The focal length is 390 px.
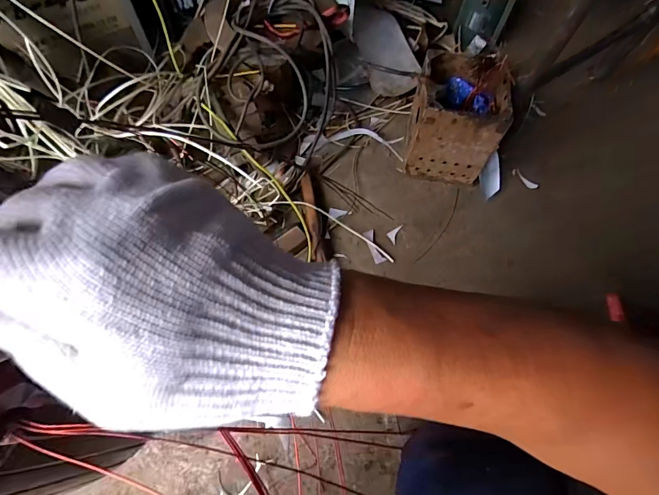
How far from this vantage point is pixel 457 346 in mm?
158

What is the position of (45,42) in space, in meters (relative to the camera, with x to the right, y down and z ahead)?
(-0.652, -0.470, 0.889)

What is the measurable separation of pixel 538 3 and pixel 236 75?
120.9 cm

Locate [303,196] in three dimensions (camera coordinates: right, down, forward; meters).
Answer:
(-0.065, -0.127, 0.978)

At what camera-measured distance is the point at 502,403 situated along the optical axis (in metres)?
0.16

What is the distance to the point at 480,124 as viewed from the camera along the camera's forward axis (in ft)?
2.72

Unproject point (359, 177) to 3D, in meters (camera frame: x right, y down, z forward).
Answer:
(0.079, -0.183, 1.017)

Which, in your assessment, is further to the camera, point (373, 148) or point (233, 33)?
point (373, 148)

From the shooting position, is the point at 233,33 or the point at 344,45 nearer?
the point at 233,33

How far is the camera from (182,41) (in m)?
1.06

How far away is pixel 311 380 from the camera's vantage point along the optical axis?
14.2 cm

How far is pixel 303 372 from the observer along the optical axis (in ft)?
0.47

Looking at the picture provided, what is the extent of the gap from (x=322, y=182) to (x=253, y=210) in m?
0.20

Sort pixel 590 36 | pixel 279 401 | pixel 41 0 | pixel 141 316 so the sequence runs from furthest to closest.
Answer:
pixel 590 36, pixel 41 0, pixel 279 401, pixel 141 316

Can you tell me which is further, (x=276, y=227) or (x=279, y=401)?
(x=276, y=227)

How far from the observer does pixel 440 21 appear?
120.7cm

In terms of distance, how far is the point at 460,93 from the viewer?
3.059 feet

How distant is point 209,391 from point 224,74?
2.958ft

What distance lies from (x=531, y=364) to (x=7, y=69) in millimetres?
1002

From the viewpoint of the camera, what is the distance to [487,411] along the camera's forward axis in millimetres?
162

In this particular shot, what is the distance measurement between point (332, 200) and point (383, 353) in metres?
0.87

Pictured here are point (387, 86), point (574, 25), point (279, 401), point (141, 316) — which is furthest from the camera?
point (387, 86)

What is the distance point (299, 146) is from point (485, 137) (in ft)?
1.56
